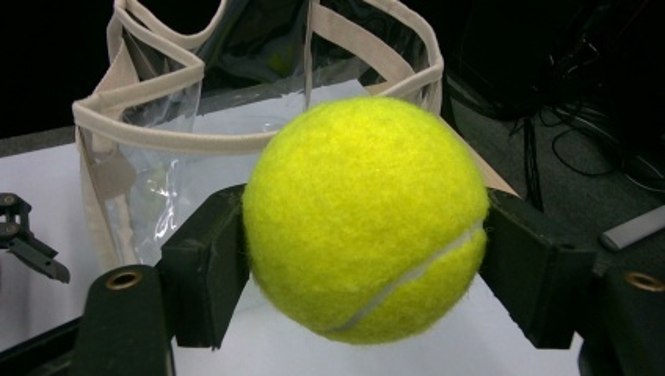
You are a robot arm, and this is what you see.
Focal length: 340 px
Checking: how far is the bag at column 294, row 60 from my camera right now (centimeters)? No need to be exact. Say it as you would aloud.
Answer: Thirty-eight centimetres.
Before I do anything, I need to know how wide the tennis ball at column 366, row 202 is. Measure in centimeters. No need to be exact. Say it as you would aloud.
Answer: Six centimetres.
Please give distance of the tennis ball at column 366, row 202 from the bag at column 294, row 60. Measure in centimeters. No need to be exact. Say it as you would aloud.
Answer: Thirty-five centimetres.
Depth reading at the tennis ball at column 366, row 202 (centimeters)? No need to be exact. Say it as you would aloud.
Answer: Seven centimetres.
